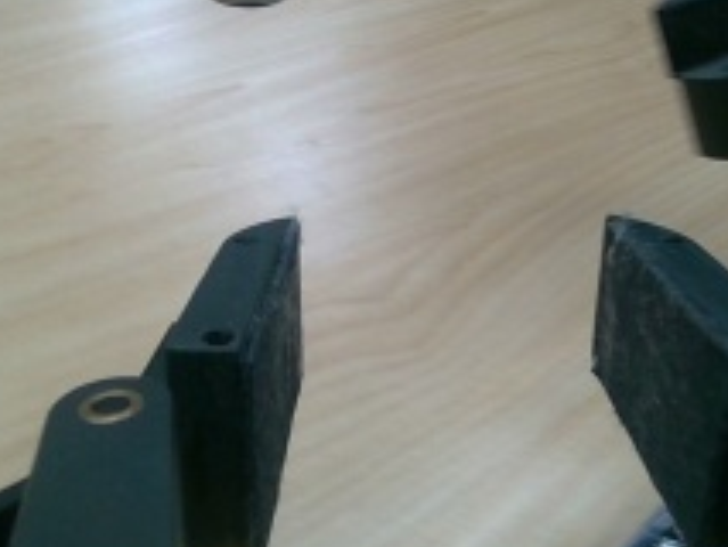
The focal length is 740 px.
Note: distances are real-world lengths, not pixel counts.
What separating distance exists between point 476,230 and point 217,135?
127mm

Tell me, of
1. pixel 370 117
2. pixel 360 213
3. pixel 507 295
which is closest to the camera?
pixel 507 295

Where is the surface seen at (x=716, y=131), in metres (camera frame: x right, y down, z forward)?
(0.083, -0.034, 0.172)

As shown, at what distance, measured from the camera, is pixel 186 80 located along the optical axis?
14.61 inches

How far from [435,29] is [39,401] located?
30.9cm

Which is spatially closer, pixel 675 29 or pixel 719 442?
pixel 719 442

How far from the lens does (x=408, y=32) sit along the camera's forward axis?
1.400 feet

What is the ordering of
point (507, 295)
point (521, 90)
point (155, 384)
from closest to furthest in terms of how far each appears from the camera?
point (155, 384) < point (507, 295) < point (521, 90)

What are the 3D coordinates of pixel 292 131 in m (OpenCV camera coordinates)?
(-0.033, -0.066, 0.342)

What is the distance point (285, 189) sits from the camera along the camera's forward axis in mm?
309

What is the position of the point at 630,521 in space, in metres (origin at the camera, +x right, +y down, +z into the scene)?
(0.074, 0.068, 0.207)

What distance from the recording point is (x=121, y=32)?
403 millimetres

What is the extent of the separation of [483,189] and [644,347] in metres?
0.23

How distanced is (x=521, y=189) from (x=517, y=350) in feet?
0.30

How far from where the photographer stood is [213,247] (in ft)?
0.92

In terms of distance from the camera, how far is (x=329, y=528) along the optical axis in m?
0.20

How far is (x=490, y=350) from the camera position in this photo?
9.87 inches

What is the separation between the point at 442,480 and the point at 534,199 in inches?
5.63

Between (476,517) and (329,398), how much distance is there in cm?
5.7

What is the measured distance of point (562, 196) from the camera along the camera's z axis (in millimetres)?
317

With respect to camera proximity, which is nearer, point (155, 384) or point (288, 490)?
point (155, 384)

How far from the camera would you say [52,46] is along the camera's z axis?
388mm

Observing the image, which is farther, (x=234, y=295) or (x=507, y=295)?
(x=507, y=295)
